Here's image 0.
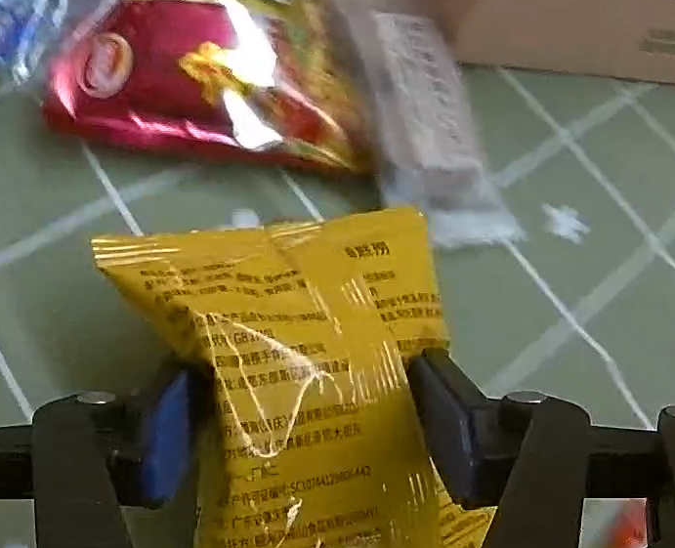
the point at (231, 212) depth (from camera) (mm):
202
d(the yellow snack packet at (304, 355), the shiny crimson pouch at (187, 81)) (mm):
99
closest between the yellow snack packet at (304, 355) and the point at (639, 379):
yellow snack packet at (304, 355)
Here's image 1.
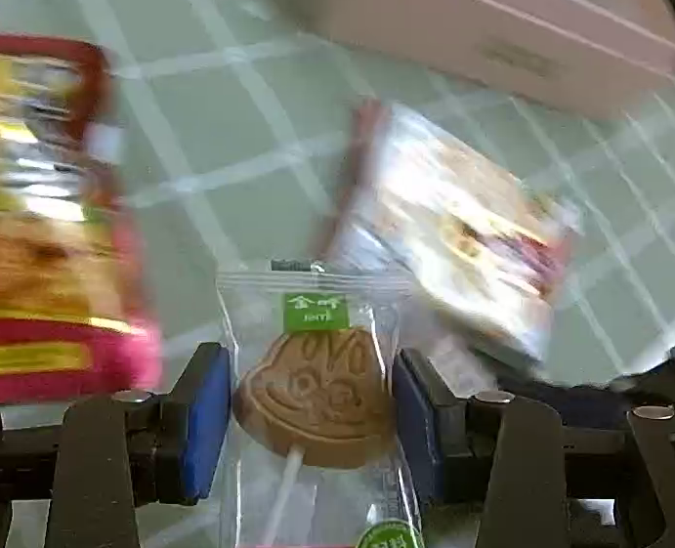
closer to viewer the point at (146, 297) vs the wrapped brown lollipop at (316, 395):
wrapped brown lollipop at (316, 395)
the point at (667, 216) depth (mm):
385
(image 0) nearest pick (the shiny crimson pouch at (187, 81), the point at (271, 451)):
point at (271, 451)
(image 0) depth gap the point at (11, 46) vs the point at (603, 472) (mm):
90
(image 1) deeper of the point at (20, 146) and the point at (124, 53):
point at (124, 53)
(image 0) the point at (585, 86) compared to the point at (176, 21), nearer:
point at (176, 21)
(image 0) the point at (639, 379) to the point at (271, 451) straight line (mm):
135
